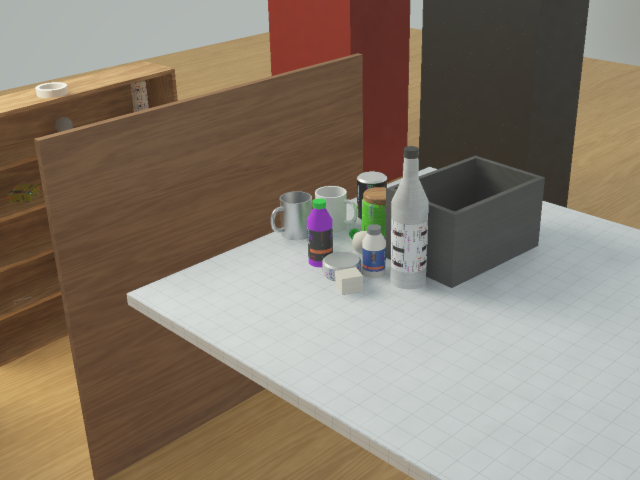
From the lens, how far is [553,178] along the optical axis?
132.56 inches

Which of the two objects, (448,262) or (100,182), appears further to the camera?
(100,182)

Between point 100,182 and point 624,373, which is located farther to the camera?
point 100,182

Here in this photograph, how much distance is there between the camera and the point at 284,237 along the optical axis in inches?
80.78

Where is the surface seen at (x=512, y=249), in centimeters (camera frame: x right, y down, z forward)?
(43.2, 2.1, 191.4)

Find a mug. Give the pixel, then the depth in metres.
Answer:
(293, 215), 2.012 metres

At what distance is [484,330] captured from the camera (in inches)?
65.04

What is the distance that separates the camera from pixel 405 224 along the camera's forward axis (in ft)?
5.724

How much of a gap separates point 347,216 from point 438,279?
403mm

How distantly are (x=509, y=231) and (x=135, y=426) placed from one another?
1.145 metres

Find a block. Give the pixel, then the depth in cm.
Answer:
[349,281], 178.2 cm

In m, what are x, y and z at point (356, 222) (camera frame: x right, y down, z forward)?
(0.091, -0.044, 2.124)

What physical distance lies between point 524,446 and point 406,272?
0.538 m

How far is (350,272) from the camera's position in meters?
1.802

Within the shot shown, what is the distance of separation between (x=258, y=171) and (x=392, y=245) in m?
0.688

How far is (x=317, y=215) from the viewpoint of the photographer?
73.41 inches

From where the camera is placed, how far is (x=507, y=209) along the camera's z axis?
1.851 meters

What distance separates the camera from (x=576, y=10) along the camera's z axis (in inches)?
122.73

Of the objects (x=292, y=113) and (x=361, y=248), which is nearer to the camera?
(x=361, y=248)
